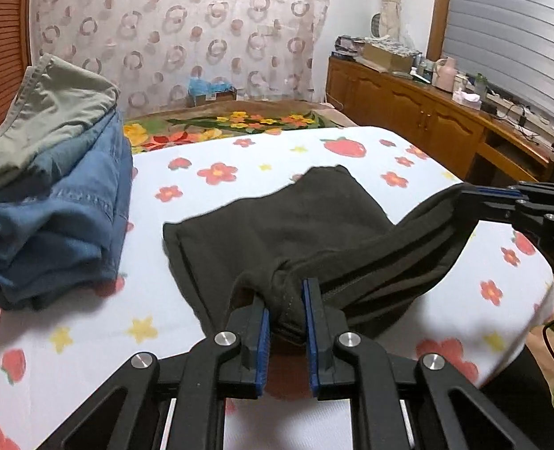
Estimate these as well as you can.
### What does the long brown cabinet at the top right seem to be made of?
Wood

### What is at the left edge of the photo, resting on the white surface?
It is a pile of folded fabric or clothes, mostly blue with a pale greenish piece on top.

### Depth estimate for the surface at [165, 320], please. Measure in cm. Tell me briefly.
It's 19.7 cm away.

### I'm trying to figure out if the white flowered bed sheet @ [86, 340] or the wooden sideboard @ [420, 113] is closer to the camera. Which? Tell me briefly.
The white flowered bed sheet is closer.

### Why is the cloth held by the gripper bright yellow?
The cloth held by the gripper isn't bright yellow; it is dark grey or black.

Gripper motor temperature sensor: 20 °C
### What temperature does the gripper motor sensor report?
The gripper motor sensor reports 20 °C.

